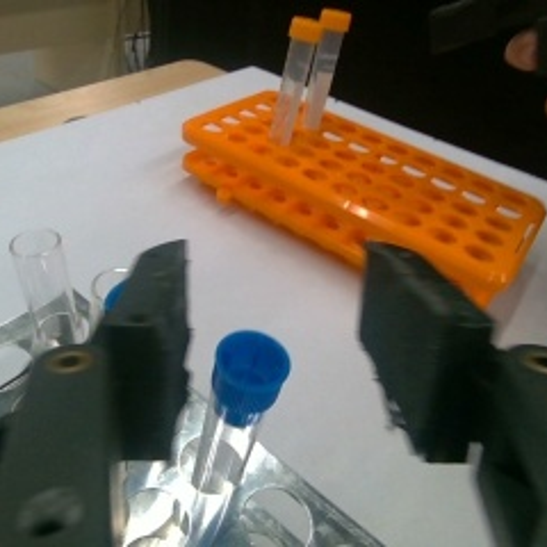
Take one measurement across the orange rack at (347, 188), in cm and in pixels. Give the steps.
True span: about 23.9 cm
Edges: (186, 125), (521, 262)
Span in pixels = sqrt((521 - 186)^2 + (262 - 125)^2) = 362 px
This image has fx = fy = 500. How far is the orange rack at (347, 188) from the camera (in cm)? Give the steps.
Distance = focal length * true span / span in pixels = 500 * 23.9 / 362 = 33.0 cm
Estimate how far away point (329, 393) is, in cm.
25.7
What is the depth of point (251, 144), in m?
0.36
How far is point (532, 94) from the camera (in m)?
0.91
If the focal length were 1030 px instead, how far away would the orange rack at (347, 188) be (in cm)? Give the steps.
Distance = focal length * true span / span in pixels = 1030 * 23.9 / 362 = 68.0 cm
